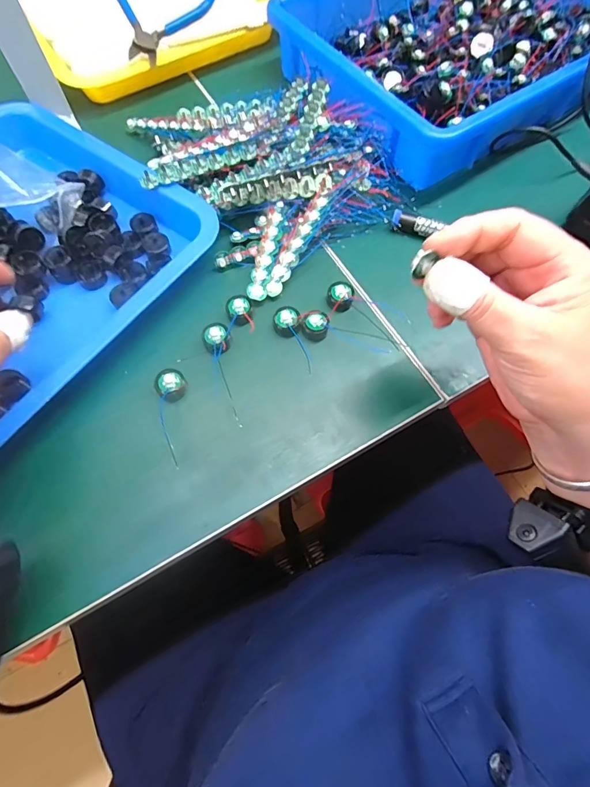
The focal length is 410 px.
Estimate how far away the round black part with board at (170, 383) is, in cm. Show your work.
Edge pixels: (171, 368), (171, 402)
Actual span ≈ 2.4 cm
Span in the image = 402 - 368 = 34 px
Depth = focal length · actual span / span in the image = 410 · 2.4 / 34 = 28.9 cm
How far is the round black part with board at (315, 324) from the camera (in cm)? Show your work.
Edge pixels: (315, 310), (315, 342)
Actual span ≈ 2.4 cm
Span in the image = 342 - 310 = 32 px
Depth = focal length · actual span / span in the image = 410 · 2.4 / 32 = 30.8 cm
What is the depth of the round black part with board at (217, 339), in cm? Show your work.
Edge pixels: (215, 322), (215, 356)
Actual span ≈ 2.5 cm
Span in the image = 356 - 322 = 34 px
Depth = focal length · actual span / span in the image = 410 · 2.5 / 34 = 30.1 cm
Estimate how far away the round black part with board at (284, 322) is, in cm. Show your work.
Edge pixels: (286, 306), (286, 338)
Actual span ≈ 2.4 cm
Span in the image = 338 - 306 = 32 px
Depth = focal length · actual span / span in the image = 410 · 2.4 / 32 = 30.8 cm
